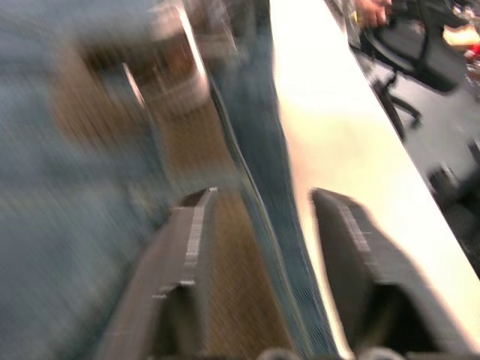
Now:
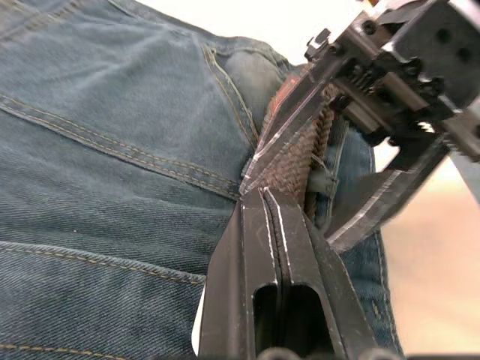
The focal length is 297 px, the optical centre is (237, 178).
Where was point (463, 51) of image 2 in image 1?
out of view
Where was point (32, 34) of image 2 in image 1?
out of view
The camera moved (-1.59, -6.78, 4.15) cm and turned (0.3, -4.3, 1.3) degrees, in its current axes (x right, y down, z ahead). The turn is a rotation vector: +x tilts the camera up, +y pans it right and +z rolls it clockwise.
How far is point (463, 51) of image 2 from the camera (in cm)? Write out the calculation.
Same point in image 1: out of view, so can't triangulate
Depth ≈ 9.7 cm
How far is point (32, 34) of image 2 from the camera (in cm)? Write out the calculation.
Same point in image 1: out of view, so can't triangulate
Depth ≈ 21.6 cm
